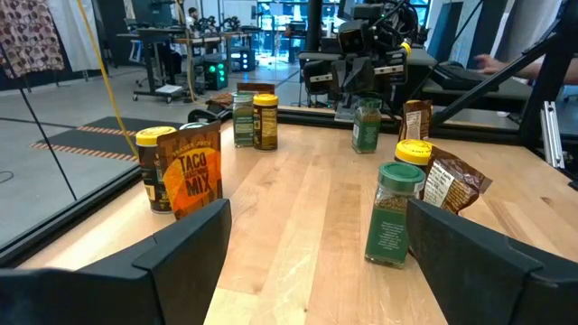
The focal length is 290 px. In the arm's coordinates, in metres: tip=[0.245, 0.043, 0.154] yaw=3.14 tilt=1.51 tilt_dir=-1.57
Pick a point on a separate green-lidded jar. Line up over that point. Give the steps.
Separate green-lidded jar: at (402, 177)
Where the gripper would land: below the image
Gap right in the image ≈ 0.094 m
Gap up in the image ≈ 0.155 m
Image right, in the arm's axes = (cos(yaw), sin(yaw)) = (cos(3.14), sin(3.14)) = (-1.000, 0.002)
Image up, in the arm's axes = (-sin(yaw), cos(yaw)) = (-0.002, -1.000)
Move = gap right × image right + gap up × image up = 0.094 × (-1.000, 0.002) + 0.155 × (-0.002, -1.000) = (-0.094, -0.155) m
New position = tip + move = (0.245, 0.043) + (-0.094, -0.155) = (0.151, -0.112) m
Length of the move = √((-0.094)² + (-0.155)²) = 0.181 m
Lined up before moving (within 0.02 m)? 0.181 ≥ 0.02, so no
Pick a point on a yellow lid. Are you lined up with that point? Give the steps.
Yellow lid: at (412, 149)
Where the gripper would land: below the image
Gap right in the image ≈ 0.130 m
Gap up in the image ≈ 0.226 m
Image right, in the arm's axes = (cos(yaw), sin(yaw)) = (cos(3.14), sin(3.14)) = (-1.000, 0.002)
Image up, in the arm's axes = (-sin(yaw), cos(yaw)) = (-0.002, -1.000)
Move = gap right × image right + gap up × image up = 0.130 × (-1.000, 0.002) + 0.226 × (-0.002, -1.000) = (-0.130, -0.226) m
New position = tip + move = (0.245, 0.043) + (-0.130, -0.226) = (0.115, -0.183) m
Length of the move = √((-0.130)² + (-0.226)²) = 0.261 m
Lined up (within 0.02 m)? 0.261 ≥ 0.02, so no
